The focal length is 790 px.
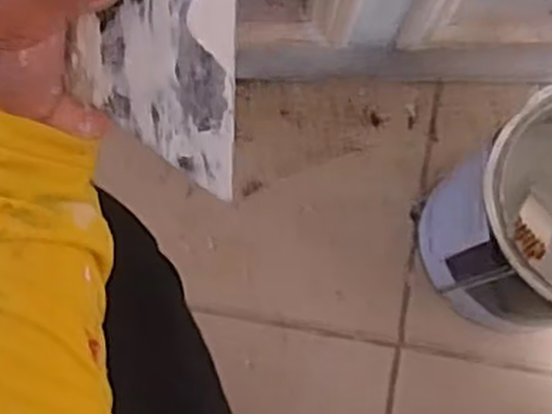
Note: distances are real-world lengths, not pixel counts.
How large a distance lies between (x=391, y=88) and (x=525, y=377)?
0.290m

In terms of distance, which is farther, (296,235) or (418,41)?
(296,235)

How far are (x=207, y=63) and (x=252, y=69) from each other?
411 mm

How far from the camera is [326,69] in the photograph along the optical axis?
2.373 feet

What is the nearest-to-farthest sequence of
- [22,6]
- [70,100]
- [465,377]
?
[22,6], [70,100], [465,377]

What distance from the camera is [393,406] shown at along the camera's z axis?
719 mm

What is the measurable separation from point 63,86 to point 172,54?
0.071 m

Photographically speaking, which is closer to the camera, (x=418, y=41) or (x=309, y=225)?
(x=418, y=41)

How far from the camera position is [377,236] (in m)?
0.751

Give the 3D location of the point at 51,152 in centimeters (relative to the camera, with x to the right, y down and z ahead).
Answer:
(-11.0, -2.7, 38.3)

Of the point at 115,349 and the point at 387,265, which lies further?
the point at 387,265

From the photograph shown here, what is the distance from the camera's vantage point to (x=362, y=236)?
0.751m

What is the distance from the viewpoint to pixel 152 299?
45.2 cm

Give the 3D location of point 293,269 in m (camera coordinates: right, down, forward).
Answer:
(0.016, 0.059, 0.743)

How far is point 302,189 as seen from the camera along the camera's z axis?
763 mm

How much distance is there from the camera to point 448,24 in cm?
62.3

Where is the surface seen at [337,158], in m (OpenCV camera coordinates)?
(0.057, -0.045, 0.768)

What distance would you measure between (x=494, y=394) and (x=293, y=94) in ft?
1.086

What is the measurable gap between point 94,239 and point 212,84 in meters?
0.117

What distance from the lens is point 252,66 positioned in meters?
0.721

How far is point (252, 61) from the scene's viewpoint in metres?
0.718

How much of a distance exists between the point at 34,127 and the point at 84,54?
45mm

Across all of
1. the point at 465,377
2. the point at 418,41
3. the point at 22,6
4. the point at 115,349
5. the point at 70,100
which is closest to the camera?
the point at 22,6
